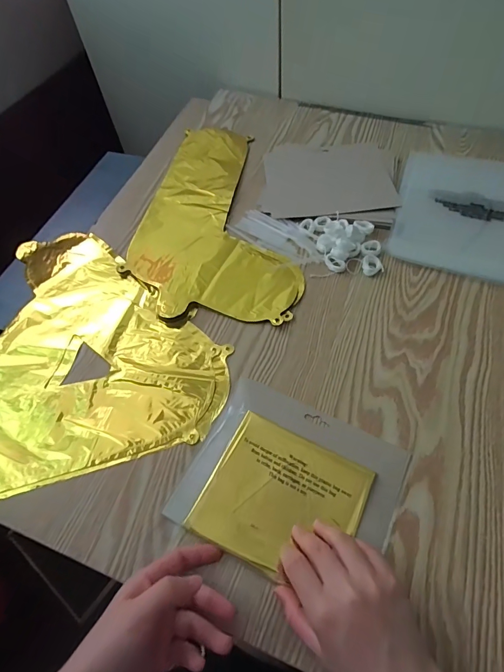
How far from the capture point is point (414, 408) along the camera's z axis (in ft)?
1.338

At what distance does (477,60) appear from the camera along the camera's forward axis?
62.8 centimetres

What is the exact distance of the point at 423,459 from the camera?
1.245ft

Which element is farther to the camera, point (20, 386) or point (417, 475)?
point (20, 386)

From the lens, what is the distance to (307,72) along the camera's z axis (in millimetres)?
706

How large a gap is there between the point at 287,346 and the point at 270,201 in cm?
26.1

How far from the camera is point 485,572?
1.076ft

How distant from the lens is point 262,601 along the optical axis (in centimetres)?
32.5

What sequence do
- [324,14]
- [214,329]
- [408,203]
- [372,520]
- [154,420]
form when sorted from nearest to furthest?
[372,520]
[154,420]
[214,329]
[408,203]
[324,14]

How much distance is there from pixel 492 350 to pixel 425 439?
0.145m

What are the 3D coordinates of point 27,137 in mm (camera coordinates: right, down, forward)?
(-633, -560, 1071)

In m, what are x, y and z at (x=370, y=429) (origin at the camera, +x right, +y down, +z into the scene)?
(0.125, 0.098, 0.398)

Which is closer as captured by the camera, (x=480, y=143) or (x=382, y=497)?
(x=382, y=497)

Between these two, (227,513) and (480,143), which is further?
(480,143)

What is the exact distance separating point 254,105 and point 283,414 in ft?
2.128

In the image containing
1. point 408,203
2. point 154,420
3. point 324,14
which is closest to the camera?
point 154,420

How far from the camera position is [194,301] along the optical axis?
492mm

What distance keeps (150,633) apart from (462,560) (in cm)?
26.5

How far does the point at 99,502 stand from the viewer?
0.375m

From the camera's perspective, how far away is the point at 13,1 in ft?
3.054

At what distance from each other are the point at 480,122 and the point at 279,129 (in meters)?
0.358

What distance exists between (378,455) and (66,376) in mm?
366

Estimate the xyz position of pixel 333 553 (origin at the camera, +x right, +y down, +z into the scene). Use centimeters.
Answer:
(6.4, 17.1, 29.8)
